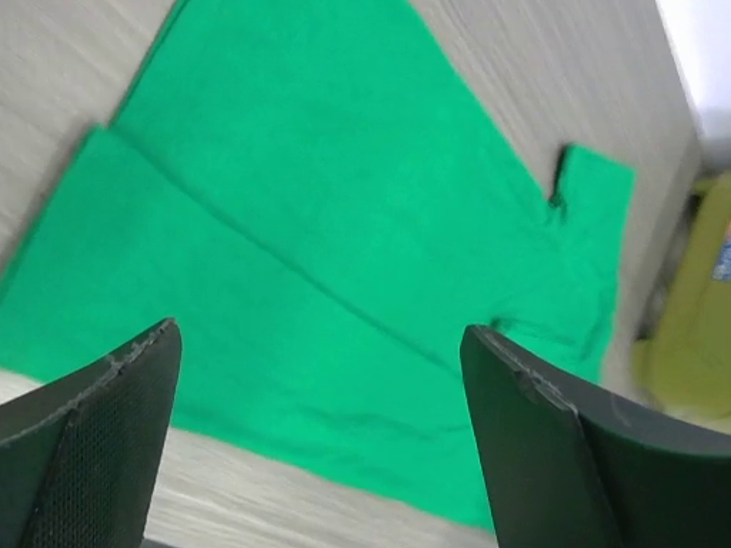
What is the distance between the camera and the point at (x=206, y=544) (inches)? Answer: Roughly 13.8 inches
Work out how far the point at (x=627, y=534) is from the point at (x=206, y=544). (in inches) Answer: Roughly 13.4 inches
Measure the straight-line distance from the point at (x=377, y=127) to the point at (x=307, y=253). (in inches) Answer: Roughly 4.0 inches
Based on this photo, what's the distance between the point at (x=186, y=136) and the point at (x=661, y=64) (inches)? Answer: Roughly 23.5 inches
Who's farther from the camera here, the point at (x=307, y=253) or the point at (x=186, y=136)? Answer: The point at (x=307, y=253)
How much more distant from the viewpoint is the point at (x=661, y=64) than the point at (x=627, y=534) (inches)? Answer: Roughly 23.2 inches
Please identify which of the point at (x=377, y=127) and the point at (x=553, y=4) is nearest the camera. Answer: The point at (x=377, y=127)
